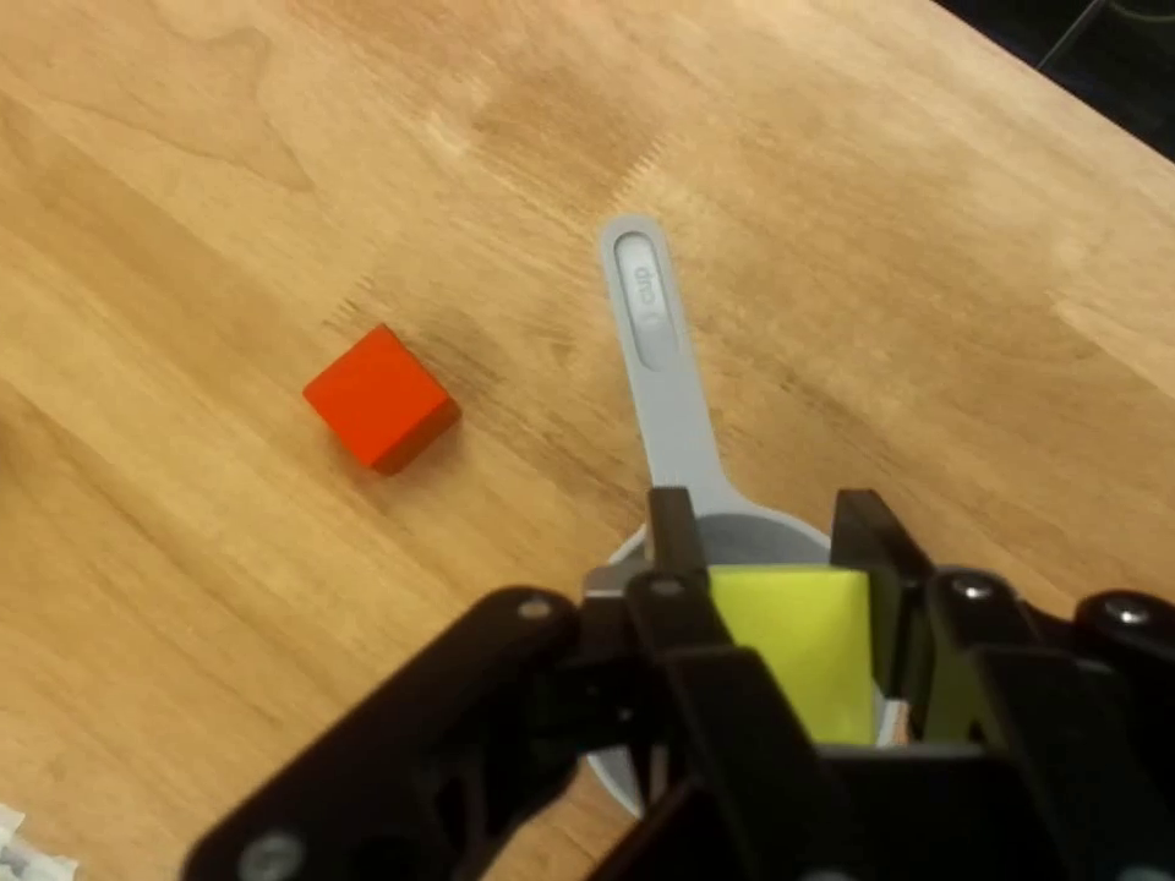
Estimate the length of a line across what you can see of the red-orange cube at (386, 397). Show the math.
Physical size: about 3.3 cm
Edges: (340, 439), (422, 366)
Apparent size = sqrt((422 - 340)^2 + (439 - 366)^2) = 110 px
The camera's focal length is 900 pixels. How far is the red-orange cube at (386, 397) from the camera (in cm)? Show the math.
Depth = focal length * physical size / apparent size = 900 * 3.3 / 110 = 27.0 cm
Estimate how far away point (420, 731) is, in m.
0.096
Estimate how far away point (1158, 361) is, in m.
0.305
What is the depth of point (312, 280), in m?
0.305
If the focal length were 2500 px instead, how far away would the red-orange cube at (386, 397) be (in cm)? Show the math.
Depth = focal length * physical size / apparent size = 2500 * 3.3 / 110 = 75.0 cm
